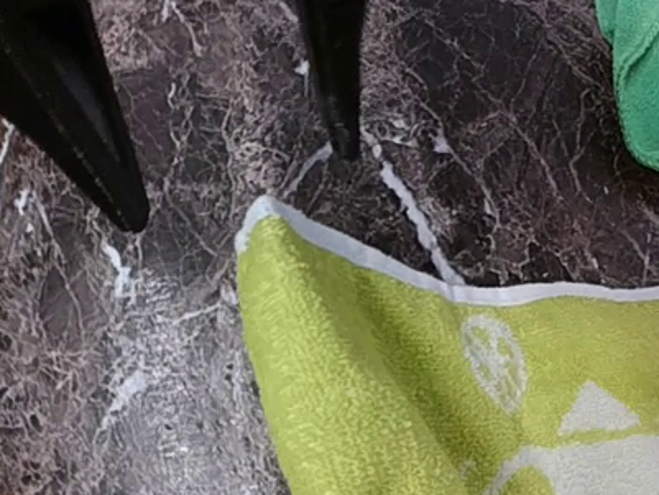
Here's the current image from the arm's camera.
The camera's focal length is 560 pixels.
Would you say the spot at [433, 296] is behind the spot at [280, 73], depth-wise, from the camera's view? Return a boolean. False
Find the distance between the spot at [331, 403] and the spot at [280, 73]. Roughly 17.5 centimetres.
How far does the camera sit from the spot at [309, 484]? Roughly 9.6 centimetres.
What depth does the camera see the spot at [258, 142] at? Roughly 22.8 centimetres.
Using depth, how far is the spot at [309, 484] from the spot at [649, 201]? Roughly 17.5 centimetres.
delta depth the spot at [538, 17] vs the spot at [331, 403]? Roughly 13.4 centimetres.
